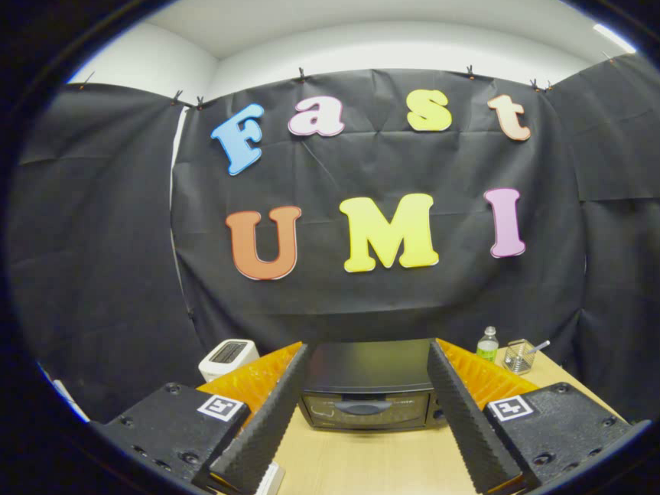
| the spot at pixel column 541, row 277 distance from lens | 77 cm |
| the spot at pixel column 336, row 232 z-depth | 93 cm |
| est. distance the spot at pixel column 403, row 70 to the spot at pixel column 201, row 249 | 136 cm |
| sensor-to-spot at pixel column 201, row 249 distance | 98 cm |
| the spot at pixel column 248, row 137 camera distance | 101 cm |
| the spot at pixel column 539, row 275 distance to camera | 77 cm |
